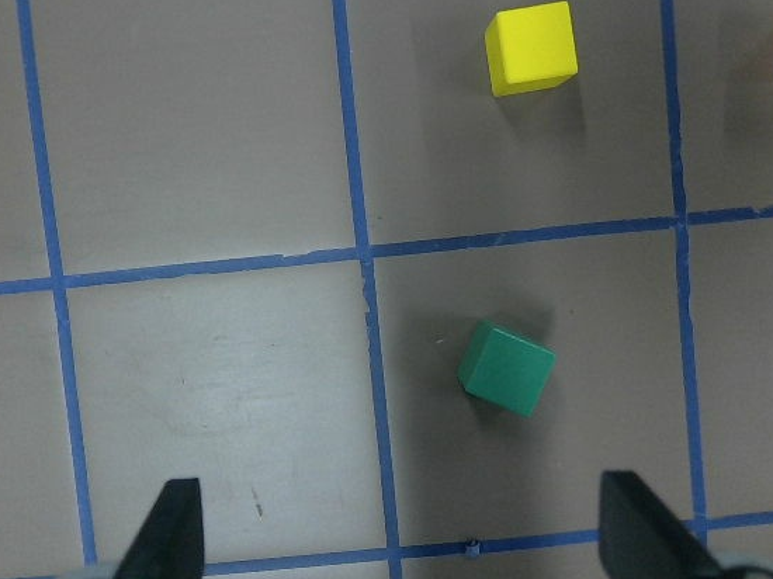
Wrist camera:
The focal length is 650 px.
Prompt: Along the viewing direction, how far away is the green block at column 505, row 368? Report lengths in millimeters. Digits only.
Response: 460

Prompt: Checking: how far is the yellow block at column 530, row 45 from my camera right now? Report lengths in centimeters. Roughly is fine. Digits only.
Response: 45

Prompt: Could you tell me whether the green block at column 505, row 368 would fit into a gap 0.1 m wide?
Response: Yes.

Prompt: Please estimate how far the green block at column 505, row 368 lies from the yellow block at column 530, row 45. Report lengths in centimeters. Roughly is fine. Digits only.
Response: 22

